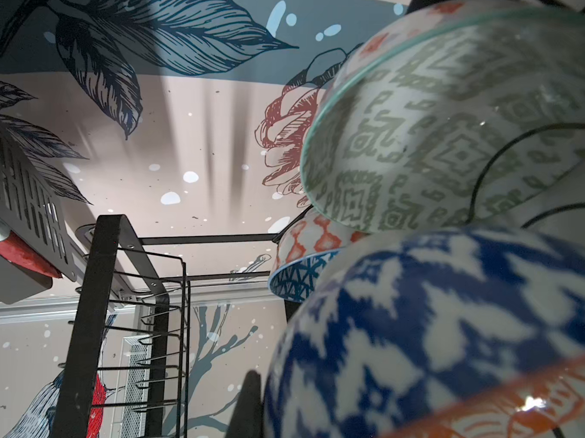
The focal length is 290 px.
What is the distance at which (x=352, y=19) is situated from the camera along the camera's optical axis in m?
0.28

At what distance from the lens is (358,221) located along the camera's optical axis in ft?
0.58

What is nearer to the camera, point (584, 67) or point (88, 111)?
point (584, 67)

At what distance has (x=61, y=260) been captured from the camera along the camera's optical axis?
281 millimetres

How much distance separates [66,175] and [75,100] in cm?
12.9

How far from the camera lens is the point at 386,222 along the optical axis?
0.18 m

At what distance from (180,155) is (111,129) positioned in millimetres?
85

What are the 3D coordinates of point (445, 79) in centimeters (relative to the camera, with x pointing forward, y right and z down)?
(15.1, 7.6, -6.6)

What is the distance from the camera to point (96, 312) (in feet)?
0.57

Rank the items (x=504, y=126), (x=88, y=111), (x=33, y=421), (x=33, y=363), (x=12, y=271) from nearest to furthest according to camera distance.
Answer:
(x=504, y=126) < (x=12, y=271) < (x=88, y=111) < (x=33, y=421) < (x=33, y=363)

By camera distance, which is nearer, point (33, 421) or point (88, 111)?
point (88, 111)

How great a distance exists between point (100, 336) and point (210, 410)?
22.61 inches

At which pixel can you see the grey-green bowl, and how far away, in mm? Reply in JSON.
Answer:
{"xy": [462, 112], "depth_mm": 164}

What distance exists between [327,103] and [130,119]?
0.31 metres

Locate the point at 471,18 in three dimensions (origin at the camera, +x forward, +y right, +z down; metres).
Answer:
(0.090, 0.052, -0.056)

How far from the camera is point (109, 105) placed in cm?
31.0

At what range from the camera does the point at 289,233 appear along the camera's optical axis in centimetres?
21.7

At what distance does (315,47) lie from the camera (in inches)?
11.56
